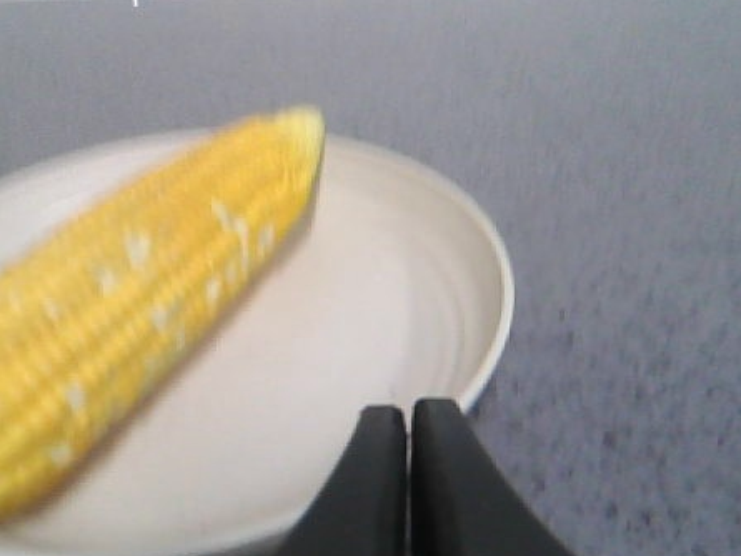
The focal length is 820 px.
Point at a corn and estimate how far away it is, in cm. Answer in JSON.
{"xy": [42, 360], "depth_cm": 19.7}
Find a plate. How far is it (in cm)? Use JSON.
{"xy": [388, 308], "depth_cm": 25.9}
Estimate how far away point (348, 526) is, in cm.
8.4
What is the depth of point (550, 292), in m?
0.28
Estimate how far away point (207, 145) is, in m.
0.28
